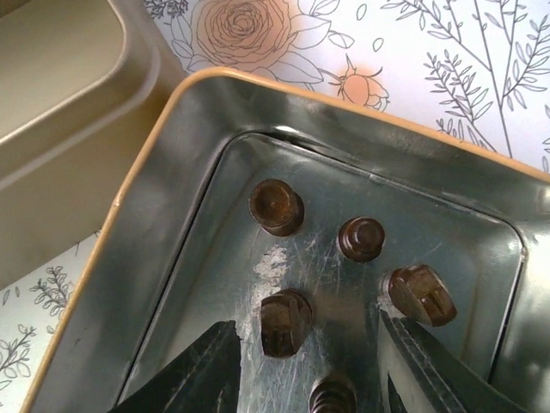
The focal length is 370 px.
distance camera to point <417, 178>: 4.8 inches
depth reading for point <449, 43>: 5.4 inches
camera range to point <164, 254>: 5.0 inches
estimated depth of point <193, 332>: 5.2 inches
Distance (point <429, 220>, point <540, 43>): 3.3 inches
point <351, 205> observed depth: 5.1 inches
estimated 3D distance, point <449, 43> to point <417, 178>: 2.4 inches
